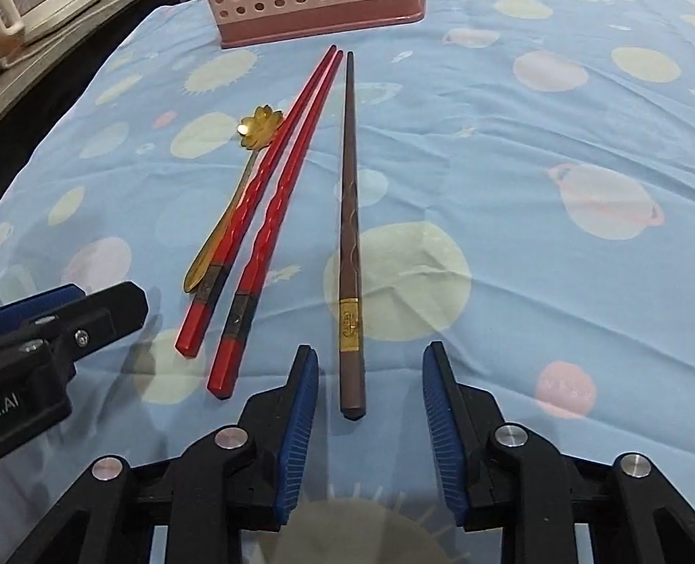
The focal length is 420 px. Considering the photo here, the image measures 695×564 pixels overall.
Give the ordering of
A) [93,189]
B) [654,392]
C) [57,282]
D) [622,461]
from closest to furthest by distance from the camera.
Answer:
[622,461] → [654,392] → [57,282] → [93,189]

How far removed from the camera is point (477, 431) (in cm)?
8.0

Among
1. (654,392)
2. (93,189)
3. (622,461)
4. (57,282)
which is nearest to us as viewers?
(622,461)

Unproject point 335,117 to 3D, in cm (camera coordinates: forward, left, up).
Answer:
(21.6, 0.7, 8.9)

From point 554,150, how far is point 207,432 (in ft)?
0.602

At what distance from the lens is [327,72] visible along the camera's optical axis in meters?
0.247

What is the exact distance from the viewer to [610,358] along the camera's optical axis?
0.113 m

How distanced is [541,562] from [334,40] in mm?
326

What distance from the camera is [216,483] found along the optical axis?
0.067 m

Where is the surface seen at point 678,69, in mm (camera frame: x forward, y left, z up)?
(191, -225, 142)

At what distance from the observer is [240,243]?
0.574 ft

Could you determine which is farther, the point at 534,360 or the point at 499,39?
the point at 499,39

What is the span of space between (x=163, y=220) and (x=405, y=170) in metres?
0.121

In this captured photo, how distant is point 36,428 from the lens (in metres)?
0.077

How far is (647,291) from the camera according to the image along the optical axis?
0.399ft

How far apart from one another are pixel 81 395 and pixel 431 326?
144 millimetres

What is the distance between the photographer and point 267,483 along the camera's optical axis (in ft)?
0.238

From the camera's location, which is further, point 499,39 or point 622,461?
point 499,39

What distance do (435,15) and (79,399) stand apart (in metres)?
0.344

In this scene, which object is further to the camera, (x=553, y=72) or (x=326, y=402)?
(x=553, y=72)

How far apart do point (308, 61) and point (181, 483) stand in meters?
0.277

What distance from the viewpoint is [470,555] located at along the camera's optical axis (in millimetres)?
93

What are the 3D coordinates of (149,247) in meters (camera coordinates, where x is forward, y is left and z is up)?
(0.187, 0.096, 0.015)
